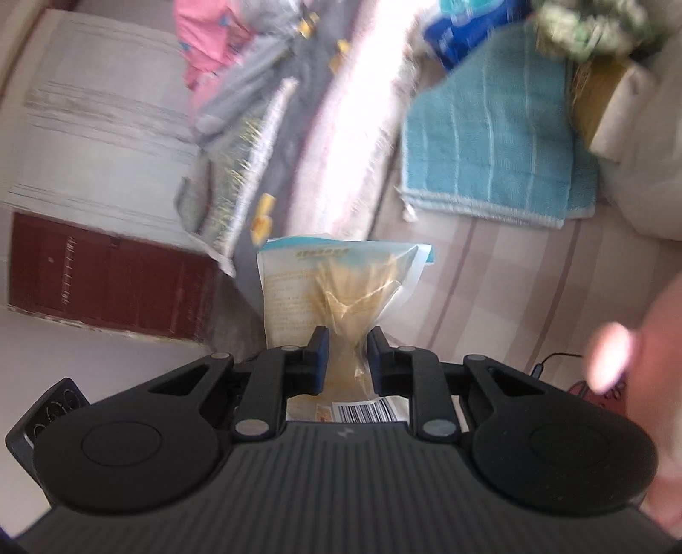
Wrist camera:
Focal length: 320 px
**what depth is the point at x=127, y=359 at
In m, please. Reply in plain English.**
About 2.02 meters.

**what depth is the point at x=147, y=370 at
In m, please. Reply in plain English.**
About 2.01 meters.

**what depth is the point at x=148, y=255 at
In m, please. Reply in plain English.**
About 2.31 meters.

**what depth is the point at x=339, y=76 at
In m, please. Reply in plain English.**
About 0.28 meters.

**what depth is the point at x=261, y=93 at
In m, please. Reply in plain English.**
About 0.77 meters.

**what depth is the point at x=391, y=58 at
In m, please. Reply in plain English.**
About 0.25 meters.

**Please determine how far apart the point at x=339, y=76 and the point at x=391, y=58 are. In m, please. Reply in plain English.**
About 0.06 meters.

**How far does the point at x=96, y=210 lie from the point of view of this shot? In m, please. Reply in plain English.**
Roughly 2.01 meters.

